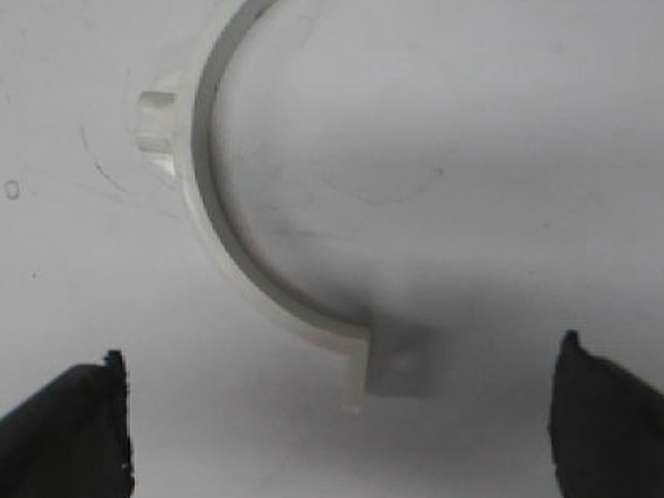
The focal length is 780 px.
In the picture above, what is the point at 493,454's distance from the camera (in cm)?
24.0

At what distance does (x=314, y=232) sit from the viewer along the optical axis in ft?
0.788

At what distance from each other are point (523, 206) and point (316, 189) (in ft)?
0.208

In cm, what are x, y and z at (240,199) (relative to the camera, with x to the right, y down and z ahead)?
(-2.9, -1.6, 24.2)

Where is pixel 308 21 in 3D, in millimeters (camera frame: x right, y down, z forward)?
(-7, -70, 238)

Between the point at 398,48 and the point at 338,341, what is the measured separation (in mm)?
91

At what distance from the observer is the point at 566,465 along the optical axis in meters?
0.116

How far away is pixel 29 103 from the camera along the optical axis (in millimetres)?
245

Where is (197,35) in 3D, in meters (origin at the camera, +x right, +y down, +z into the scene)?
(-0.042, -0.066, 0.239)

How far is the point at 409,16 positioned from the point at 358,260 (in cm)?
7.6

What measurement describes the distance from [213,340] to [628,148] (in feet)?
0.457

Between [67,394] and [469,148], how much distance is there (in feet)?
0.527

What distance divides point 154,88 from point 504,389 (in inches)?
5.62

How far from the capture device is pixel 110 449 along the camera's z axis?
10.9 centimetres

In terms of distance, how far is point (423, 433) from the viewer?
0.241 metres

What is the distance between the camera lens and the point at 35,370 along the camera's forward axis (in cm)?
24.9

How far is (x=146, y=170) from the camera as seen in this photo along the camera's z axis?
0.243m

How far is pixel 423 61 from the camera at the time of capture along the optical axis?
23.5 centimetres
